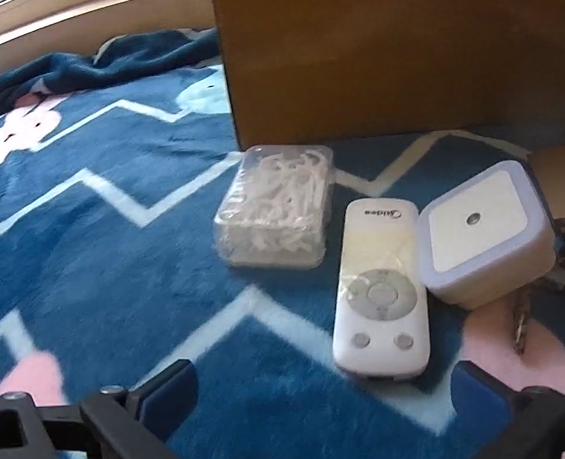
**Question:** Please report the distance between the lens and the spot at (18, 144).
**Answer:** The z-distance from the camera to the spot at (18, 144) is 44.4 cm.

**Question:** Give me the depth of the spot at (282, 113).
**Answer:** By my estimate, the spot at (282, 113) is 32.0 cm from the camera.

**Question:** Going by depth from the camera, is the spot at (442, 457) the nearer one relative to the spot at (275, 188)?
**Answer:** Yes

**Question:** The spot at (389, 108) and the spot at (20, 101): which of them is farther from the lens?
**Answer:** Between the spot at (389, 108) and the spot at (20, 101), the more distant from the lens is the spot at (20, 101).

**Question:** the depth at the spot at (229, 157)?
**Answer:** In camera coordinates, the spot at (229, 157) has a depth of 33.7 cm.

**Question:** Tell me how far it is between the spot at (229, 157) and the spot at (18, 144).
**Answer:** The direct distance between the spot at (229, 157) and the spot at (18, 144) works out to 29.0 cm.

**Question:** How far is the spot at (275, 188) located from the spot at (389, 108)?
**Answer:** As the crow flies, the spot at (275, 188) to the spot at (389, 108) is 13.2 cm.

